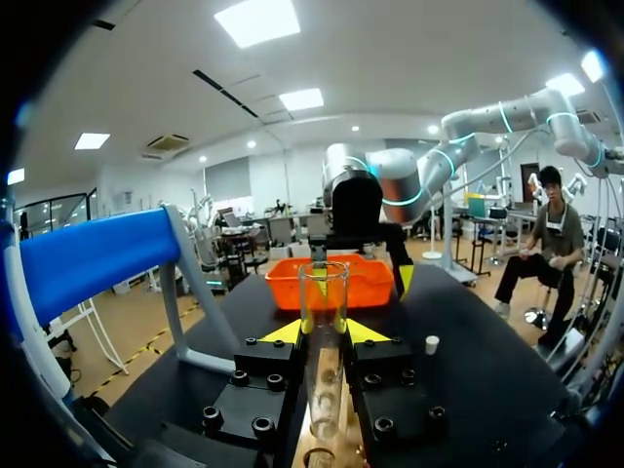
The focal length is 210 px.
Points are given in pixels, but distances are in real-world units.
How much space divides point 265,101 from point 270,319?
10.353 ft

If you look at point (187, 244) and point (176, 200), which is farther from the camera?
point (176, 200)

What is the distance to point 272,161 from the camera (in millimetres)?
5089

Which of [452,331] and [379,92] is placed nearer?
[452,331]

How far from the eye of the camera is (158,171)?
12.142 feet

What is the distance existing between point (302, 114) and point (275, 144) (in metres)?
1.537

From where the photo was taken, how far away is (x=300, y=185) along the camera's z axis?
5133 mm

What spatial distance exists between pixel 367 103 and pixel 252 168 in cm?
355.9

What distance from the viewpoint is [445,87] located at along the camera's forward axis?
1.965 metres

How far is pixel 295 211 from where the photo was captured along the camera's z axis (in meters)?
5.273

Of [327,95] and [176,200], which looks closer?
[327,95]

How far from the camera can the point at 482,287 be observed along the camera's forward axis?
1779mm

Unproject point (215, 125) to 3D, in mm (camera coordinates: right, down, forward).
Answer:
(-1860, -2080, 2838)

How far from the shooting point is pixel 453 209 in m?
4.384

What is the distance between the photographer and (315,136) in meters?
4.364

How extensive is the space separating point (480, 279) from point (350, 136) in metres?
4.140

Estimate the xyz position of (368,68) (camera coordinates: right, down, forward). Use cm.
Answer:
(55.8, -214.5, 180.7)
